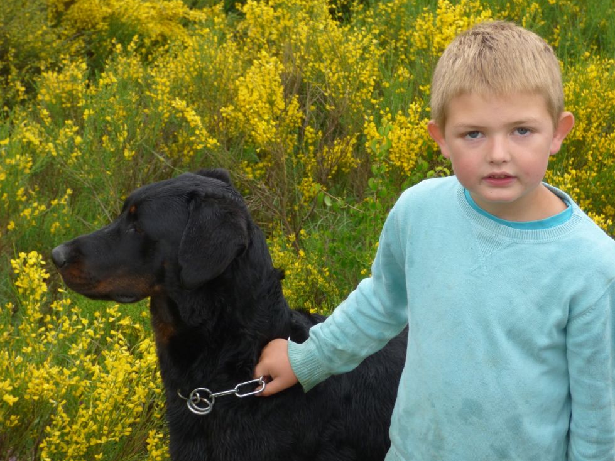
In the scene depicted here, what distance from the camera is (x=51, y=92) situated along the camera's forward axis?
5.74m

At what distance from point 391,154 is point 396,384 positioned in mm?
1855

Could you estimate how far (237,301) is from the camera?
2556mm

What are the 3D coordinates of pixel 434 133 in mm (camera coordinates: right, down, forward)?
(333, -255, 2094)

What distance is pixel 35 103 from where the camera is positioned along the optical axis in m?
6.46

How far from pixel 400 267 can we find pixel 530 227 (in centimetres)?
46

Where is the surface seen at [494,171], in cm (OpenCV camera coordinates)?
(44, -14, 187)

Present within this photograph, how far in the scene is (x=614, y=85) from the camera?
200 inches

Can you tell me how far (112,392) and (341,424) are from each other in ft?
2.65

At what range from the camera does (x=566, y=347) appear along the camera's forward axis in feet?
6.33

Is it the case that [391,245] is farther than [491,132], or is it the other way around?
[391,245]

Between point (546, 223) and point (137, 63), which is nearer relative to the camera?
point (546, 223)

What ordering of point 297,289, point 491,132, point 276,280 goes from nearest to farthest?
point 491,132
point 276,280
point 297,289

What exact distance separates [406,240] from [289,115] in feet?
9.18

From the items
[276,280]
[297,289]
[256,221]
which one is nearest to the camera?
[276,280]

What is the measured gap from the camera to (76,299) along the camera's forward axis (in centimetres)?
406

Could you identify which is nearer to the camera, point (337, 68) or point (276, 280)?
point (276, 280)

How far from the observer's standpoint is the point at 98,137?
5165 millimetres

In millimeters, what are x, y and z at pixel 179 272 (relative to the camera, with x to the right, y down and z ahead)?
(-416, 136, 2606)

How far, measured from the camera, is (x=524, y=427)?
1.97 m

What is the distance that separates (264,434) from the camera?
2.50 m

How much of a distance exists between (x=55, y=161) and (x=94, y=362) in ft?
5.97

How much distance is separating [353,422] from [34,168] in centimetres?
280
